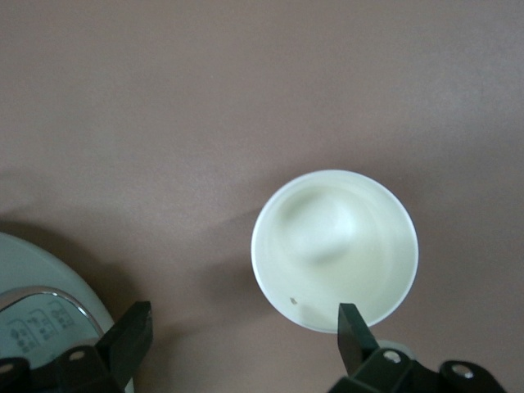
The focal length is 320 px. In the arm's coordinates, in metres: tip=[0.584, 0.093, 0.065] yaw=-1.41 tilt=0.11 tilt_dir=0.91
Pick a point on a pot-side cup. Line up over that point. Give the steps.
Pot-side cup: pixel (335, 250)
Spot straight below the gripper: (258, 283)
Gap right in the picture ~ 0.055 m
Gap up in the picture ~ 0.027 m
Picture right, in the arm's axes = (cos(yaw), sin(yaw)) = (cos(-1.41), sin(-1.41)) = (0.160, -0.987)
Picture up, in the arm's axes = (-sin(yaw), cos(yaw)) = (0.987, 0.160)
Move = gap right * picture right + gap up * picture up = 0.055 * (0.160, -0.987) + 0.027 * (0.987, 0.160) = (0.035, -0.050) m
Target = tip + move = (0.584, 0.093) + (0.035, -0.050) = (0.619, 0.043) m
Length of the move = sqrt(0.035**2 + (-0.050)**2) = 0.061 m
Lined up before moving (within 0.02 m)? 0.061 >= 0.02, so no
